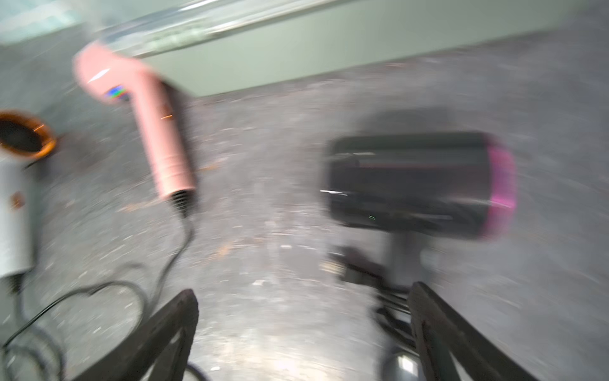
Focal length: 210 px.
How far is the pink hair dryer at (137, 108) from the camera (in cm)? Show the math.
Real size ≈ 22.6 cm
Edges: (91, 43), (194, 187)
Size in the image = √((194 - 91)² + (187 - 43)²) = 177 px
Depth = focal length · real size / size in the image = 210 · 22.6 / 177 = 26.8 cm
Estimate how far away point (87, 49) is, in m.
0.281
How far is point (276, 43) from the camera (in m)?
0.193
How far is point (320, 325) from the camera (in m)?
0.205
